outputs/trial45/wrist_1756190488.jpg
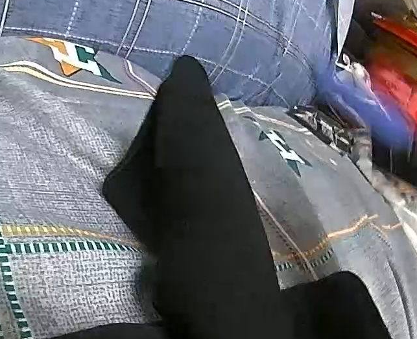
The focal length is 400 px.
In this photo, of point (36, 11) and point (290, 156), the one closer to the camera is point (36, 11).
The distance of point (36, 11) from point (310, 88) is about 54.2 centimetres.
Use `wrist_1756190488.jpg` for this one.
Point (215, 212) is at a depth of 18.5 centimetres.
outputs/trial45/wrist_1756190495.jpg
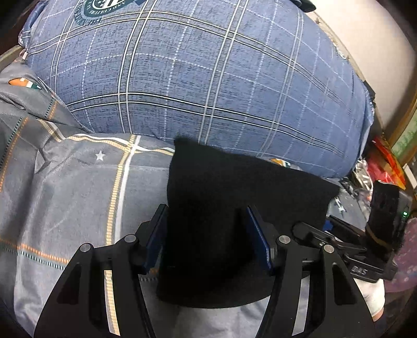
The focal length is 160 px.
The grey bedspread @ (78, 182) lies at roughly 17.1 centimetres from the camera.
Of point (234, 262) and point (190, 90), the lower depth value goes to point (234, 262).
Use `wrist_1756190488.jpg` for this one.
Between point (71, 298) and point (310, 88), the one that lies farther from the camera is point (310, 88).
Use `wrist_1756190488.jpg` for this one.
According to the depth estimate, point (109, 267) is 17.2 centimetres from the camera.
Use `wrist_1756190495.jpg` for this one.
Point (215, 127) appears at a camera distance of 30.6 centimetres.
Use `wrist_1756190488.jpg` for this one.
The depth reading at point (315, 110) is 72.6 centimetres.
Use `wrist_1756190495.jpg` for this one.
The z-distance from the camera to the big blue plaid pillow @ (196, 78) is 24.1 centimetres.
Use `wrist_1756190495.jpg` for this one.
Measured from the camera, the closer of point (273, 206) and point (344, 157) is point (273, 206).
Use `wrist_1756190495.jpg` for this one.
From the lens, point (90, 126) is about 23.9 centimetres away.
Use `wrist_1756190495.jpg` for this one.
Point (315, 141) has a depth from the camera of 38.8 centimetres.
